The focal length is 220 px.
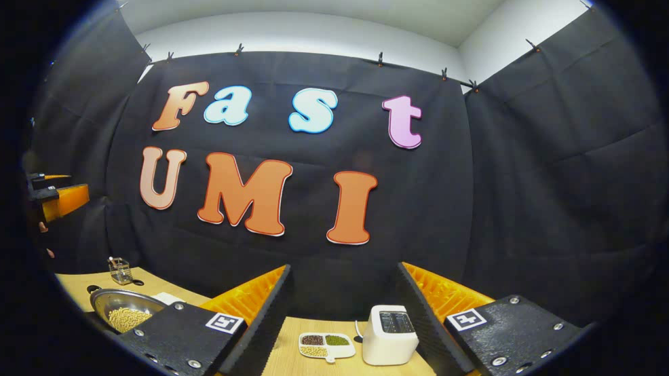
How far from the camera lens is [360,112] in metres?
0.897

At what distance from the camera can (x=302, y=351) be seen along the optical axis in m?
0.436

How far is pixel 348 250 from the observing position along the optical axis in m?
0.775

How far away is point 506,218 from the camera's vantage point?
68.8cm

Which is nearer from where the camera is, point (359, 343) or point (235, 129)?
point (359, 343)

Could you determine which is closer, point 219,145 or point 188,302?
point 188,302

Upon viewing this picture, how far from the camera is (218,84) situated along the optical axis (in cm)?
86.6

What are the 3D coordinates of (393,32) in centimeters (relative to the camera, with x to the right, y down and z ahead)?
(47.5, -142.2, 134.2)

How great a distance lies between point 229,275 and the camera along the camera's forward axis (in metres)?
0.737

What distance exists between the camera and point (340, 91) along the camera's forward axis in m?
0.911

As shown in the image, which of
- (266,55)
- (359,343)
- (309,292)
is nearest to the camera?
(359,343)

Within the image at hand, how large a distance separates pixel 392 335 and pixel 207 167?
2.949ft

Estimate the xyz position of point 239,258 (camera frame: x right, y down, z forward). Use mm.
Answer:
(-357, 300, 753)

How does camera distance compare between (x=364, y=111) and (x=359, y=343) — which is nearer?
(x=359, y=343)

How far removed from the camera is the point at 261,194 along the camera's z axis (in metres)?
0.806

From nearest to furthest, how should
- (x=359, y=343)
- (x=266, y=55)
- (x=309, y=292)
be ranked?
(x=359, y=343)
(x=309, y=292)
(x=266, y=55)

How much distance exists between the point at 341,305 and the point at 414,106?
3.296ft

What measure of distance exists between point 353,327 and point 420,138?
0.881 metres

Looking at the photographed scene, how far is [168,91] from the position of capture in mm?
775

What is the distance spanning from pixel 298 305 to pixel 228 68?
4.135ft

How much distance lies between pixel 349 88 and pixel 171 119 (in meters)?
0.838

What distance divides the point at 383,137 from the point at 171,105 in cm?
98.9

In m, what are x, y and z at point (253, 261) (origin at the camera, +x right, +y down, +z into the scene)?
(-0.302, 0.310, 0.754)
